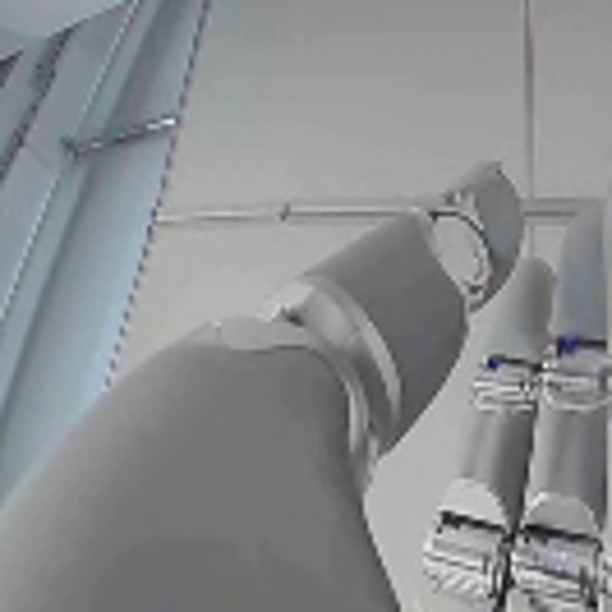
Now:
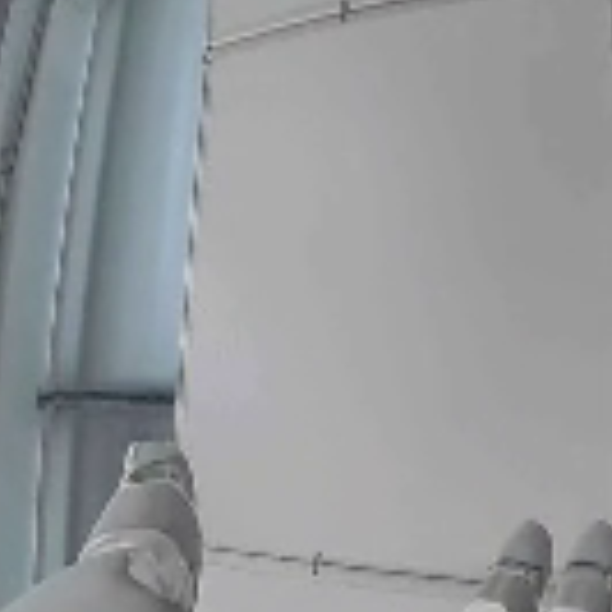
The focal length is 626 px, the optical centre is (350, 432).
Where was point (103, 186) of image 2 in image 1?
[29, 341]
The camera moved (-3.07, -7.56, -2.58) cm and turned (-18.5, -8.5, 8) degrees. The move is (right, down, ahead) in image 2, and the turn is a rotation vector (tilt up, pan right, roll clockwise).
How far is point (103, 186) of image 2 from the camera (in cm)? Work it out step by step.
Match in image 1: (29, 341)
Lens distortion: too large to triangulate
Depth by eye ≈ 191.8 cm
